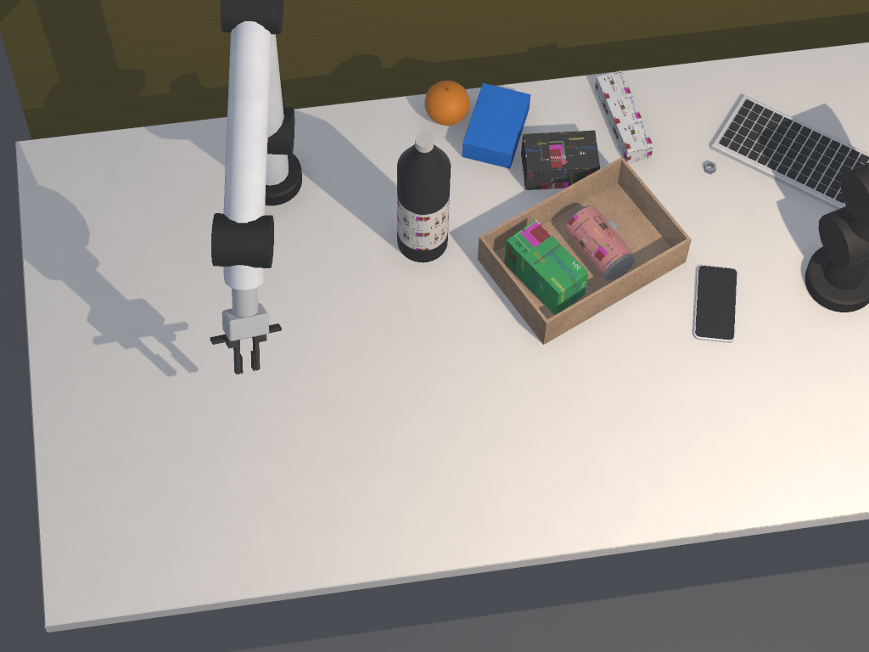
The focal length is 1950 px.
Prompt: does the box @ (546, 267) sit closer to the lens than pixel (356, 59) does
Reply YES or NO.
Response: YES

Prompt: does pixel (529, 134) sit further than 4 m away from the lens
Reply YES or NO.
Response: NO

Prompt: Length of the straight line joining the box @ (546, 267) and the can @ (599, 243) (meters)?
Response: Approximately 0.11 m.

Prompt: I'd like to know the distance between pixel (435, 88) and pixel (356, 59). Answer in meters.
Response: My estimate is 0.36 m.

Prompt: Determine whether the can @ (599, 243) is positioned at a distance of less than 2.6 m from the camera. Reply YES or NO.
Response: NO

